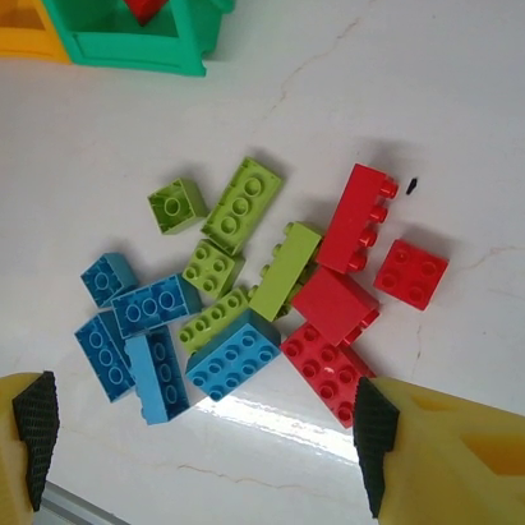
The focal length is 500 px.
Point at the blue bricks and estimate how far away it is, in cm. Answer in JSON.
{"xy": [144, 340], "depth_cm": 36.3}
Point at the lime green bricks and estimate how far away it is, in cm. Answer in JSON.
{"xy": [240, 244], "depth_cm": 34.8}
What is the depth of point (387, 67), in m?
0.32
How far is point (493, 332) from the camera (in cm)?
28.5
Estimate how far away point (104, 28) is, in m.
0.41
